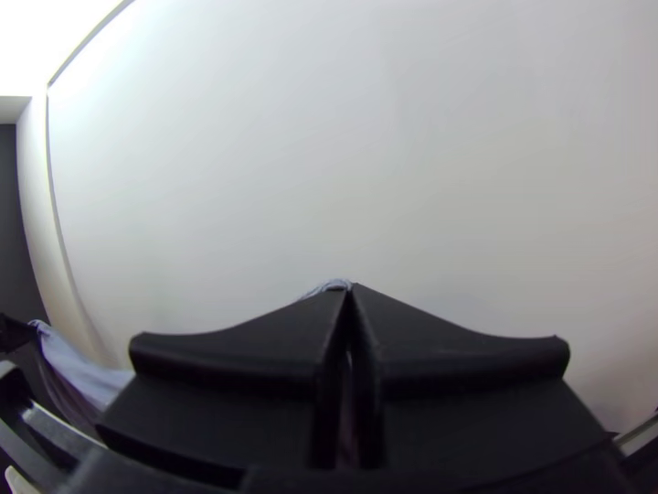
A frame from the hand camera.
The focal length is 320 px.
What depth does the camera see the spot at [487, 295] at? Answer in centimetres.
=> about 46.2 centimetres
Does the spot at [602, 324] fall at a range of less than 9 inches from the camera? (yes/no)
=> no
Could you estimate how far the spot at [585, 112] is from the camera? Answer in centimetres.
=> about 32.9 centimetres
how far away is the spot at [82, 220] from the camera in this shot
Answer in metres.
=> about 0.747 metres
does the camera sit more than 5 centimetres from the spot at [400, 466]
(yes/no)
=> no
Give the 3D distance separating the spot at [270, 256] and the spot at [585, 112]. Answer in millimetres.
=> about 589 millimetres
